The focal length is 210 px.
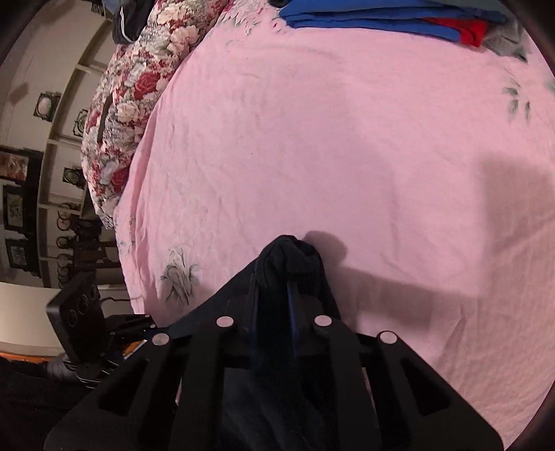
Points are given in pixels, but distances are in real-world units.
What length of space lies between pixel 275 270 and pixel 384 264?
6.6cm

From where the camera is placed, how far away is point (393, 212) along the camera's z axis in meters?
0.11

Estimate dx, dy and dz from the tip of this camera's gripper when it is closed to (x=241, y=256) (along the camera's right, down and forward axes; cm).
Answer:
(-3.0, -1.1, 5.4)

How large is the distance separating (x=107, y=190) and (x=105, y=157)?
0.299 feet

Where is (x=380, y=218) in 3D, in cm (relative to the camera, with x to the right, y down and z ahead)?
(6.5, -0.5, 11.9)

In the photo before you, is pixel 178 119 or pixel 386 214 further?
pixel 178 119

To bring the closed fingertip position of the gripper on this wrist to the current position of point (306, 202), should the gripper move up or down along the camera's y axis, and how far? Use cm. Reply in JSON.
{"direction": "up", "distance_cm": 5.4}

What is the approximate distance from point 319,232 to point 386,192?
2.07 inches

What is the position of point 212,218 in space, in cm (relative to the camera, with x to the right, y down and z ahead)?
(-6.5, -0.9, 21.2)

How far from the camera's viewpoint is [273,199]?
0.17m

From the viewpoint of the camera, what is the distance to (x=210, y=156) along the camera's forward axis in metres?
0.23

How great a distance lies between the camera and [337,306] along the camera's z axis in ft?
0.42

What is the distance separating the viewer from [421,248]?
10.2 cm

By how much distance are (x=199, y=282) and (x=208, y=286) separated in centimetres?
1.7

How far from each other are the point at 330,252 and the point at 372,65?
15.6 centimetres

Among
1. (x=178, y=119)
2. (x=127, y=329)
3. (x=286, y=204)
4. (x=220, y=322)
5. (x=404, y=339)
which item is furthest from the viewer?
(x=178, y=119)

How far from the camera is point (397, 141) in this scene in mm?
114

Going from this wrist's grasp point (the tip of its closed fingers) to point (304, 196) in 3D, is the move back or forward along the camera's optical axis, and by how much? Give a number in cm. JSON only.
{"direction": "forward", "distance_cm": 2.4}

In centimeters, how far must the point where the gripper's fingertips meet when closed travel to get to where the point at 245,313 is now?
4.7

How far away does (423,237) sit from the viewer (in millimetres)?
102

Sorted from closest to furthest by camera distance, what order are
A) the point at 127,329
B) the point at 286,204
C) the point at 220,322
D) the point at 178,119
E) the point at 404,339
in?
the point at 220,322, the point at 404,339, the point at 286,204, the point at 127,329, the point at 178,119

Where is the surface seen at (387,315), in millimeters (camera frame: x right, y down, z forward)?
(69, 54, 109)

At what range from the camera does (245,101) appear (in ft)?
0.67

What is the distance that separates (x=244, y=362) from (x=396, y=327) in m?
0.10

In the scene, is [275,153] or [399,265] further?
[275,153]

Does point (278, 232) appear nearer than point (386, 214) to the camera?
No

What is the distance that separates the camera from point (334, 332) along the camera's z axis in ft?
0.23
